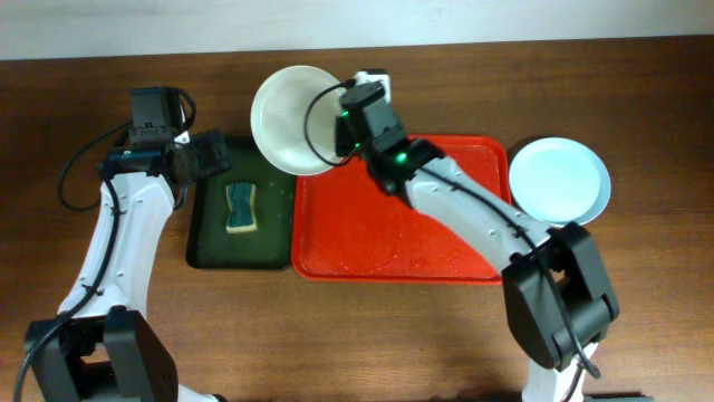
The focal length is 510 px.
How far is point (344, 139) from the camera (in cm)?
77.8
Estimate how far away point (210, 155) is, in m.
0.758
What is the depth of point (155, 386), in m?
0.447
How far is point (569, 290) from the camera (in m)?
0.505
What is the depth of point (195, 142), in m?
0.752
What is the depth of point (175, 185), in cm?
59.9
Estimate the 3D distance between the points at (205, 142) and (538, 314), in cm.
52.1
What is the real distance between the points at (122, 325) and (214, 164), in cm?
37.4
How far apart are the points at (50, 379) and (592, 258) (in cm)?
49.2
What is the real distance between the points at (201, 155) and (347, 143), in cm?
21.9
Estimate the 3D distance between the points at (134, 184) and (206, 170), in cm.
22.0
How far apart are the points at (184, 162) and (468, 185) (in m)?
0.339
